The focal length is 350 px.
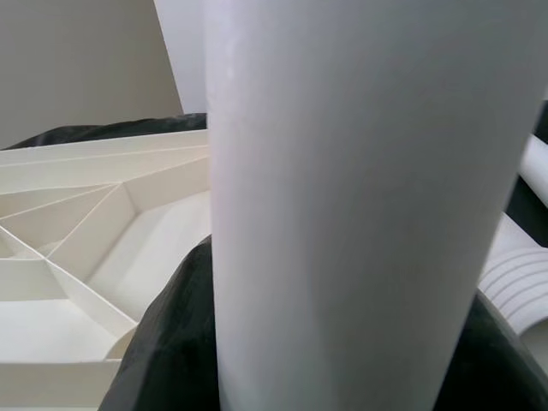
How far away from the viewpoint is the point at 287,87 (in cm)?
4.4

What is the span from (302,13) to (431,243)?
37 mm

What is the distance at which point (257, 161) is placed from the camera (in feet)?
0.162

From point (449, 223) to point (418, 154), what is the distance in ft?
0.042

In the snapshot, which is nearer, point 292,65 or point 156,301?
point 292,65

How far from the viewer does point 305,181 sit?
0.157 feet

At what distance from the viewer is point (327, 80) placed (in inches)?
1.69

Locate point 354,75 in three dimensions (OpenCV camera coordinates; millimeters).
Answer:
(10, -15, 43)

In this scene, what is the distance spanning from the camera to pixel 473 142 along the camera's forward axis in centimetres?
4.6

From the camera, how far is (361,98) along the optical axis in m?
0.043

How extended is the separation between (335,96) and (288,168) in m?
0.011

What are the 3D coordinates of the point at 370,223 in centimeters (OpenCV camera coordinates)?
(1.4, 0.3, 5.0)

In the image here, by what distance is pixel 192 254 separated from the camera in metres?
0.071

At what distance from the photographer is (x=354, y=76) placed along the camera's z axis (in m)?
0.043

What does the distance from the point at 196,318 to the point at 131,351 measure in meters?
0.012

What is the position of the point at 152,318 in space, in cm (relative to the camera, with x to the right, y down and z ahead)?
(-2.1, 2.1, 6.1)

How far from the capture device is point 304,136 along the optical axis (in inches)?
1.80
